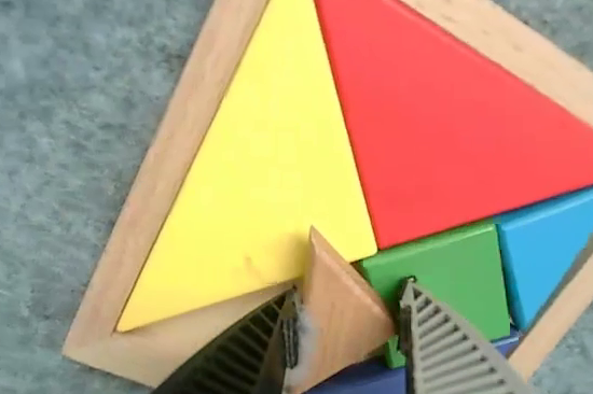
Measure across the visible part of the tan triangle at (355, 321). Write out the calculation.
Real span ≈ 2.2 cm
Edges: (304, 313), (393, 327)
Apparent span = √((393 - 304)² + (327 - 313)²) = 90 px
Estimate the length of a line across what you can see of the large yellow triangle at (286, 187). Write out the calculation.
Real span ≈ 4.4 cm
Edges: (200, 147), (372, 227)
Apparent span = √((372 - 200)² + (227 - 147)²) = 190 px
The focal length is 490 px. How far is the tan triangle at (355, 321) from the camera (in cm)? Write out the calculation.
Distance from the camera = focal length × real span / apparent span = 490 × 2.2 / 90 = 12.0 cm
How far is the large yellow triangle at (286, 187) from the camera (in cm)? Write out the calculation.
Distance from the camera = focal length × real span / apparent span = 490 × 4.4 / 190 = 11.3 cm
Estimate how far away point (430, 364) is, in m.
0.095
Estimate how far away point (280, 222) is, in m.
0.115
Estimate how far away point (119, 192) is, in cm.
11.9
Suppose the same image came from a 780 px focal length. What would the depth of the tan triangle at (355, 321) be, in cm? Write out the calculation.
Distance from the camera = focal length × real span / apparent span = 780 × 2.2 / 90 = 19.1 cm
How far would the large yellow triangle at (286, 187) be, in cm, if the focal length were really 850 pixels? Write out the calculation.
Distance from the camera = focal length × real span / apparent span = 850 × 4.4 / 190 = 19.7 cm
